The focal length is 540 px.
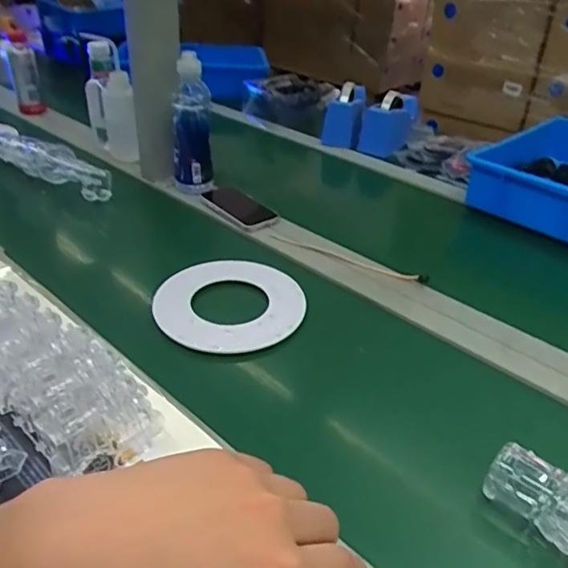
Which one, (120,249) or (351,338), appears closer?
(351,338)

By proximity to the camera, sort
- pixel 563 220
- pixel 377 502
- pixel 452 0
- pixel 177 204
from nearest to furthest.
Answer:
1. pixel 377 502
2. pixel 563 220
3. pixel 177 204
4. pixel 452 0

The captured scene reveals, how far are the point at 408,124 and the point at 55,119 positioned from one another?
80.6 cm

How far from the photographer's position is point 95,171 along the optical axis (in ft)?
3.156

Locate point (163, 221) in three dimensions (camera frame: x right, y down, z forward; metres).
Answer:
(-0.227, -0.118, 1.021)

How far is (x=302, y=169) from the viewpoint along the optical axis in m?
1.384

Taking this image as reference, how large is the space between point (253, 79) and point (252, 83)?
0.056 ft

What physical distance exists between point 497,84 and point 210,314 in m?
1.714

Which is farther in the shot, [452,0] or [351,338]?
[452,0]

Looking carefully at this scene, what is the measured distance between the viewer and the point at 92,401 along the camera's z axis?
442mm

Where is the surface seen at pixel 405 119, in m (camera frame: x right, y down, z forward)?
(0.267, -0.360, 1.193)

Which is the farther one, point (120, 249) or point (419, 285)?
point (120, 249)

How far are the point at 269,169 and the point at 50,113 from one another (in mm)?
546

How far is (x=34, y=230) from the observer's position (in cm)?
111.3

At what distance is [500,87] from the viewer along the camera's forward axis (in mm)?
1949

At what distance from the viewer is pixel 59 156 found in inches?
39.14

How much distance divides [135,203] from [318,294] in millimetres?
423

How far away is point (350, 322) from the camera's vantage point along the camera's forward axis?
0.680 meters

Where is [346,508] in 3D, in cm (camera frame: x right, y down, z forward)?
(8.8, 31.9, 77.3)

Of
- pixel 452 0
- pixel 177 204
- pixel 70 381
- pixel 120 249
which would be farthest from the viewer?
pixel 452 0

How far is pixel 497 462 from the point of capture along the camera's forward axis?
1.561 feet

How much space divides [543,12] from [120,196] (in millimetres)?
1552

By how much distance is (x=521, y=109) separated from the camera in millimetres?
1902
